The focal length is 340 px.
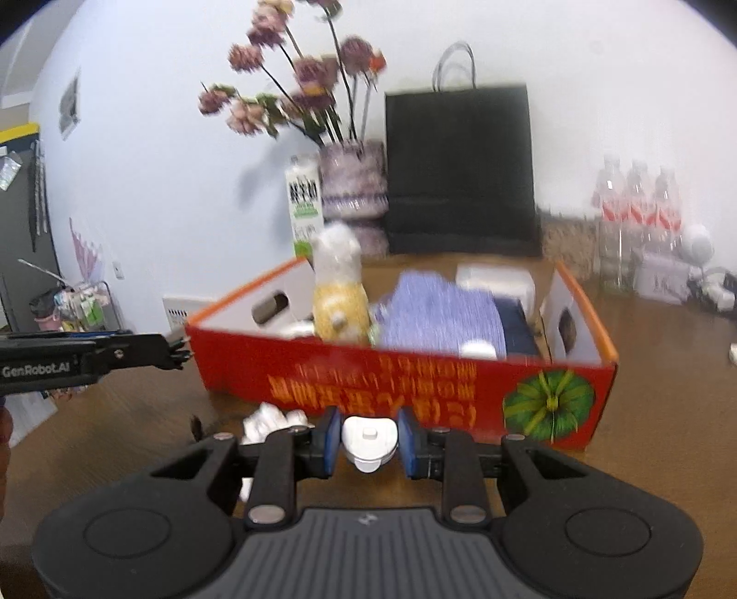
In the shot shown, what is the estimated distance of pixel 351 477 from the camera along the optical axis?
20.4 centimetres

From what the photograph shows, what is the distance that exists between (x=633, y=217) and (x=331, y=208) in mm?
565

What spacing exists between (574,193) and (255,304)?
58.7 centimetres

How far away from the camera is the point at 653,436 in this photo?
18.7 centimetres

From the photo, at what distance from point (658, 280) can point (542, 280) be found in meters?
0.274

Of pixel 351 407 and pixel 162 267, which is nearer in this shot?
pixel 351 407

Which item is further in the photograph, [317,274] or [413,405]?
[317,274]

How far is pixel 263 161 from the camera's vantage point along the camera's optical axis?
30.07 inches

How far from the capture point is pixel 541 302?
37.5 cm

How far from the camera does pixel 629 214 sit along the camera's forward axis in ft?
1.472

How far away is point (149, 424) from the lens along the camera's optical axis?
0.260 meters

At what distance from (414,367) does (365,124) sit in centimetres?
57.3

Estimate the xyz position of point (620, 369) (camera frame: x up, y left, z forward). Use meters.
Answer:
(-0.036, -0.247, 0.271)

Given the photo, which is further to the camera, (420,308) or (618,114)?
(618,114)

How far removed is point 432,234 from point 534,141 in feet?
0.921

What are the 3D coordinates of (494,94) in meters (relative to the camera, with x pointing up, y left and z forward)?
(0.376, -0.198, 0.418)

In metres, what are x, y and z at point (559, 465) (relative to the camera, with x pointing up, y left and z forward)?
(-0.033, -0.047, 0.071)

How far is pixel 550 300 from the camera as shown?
1.145ft

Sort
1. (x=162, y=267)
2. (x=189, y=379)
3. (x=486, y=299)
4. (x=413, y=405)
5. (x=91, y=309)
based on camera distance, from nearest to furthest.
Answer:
(x=413, y=405), (x=486, y=299), (x=189, y=379), (x=162, y=267), (x=91, y=309)

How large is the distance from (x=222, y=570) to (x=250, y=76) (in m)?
0.977

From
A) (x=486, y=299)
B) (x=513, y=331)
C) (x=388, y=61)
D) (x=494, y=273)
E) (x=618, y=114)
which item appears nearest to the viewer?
(x=513, y=331)

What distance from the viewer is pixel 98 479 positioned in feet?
0.629

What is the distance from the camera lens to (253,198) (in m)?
0.824
